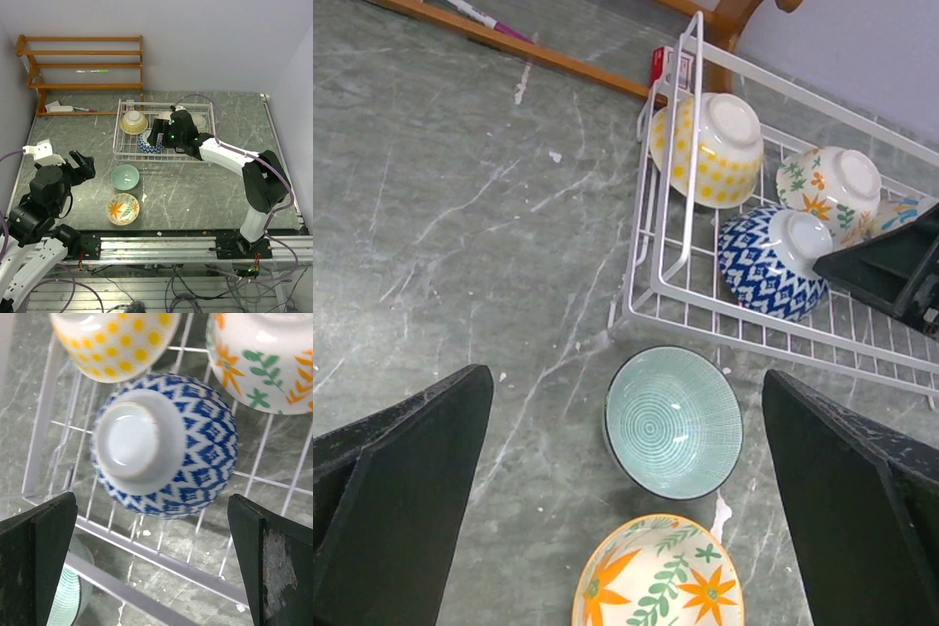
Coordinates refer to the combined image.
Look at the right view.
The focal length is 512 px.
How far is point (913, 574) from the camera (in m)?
0.066
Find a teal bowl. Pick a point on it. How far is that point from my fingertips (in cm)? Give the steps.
Where the fingertips would meet: at (633, 381), depth ≈ 14.9 cm
Teal bowl: at (673, 420), depth ≈ 41.0 cm
Ahead = object depth - fingertip depth = 41.0 - 14.9 = 26.1 cm
Right of the fingertips ≈ 3.4 cm
Down from the fingertips ≈ 6.5 cm
Distance = sqrt(ahead^2 + right^2 + down^2) = sqrt(26.1^2 + 3.4^2 + 6.5^2) = 27.1 cm
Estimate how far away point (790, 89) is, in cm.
50.6
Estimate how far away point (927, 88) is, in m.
0.719
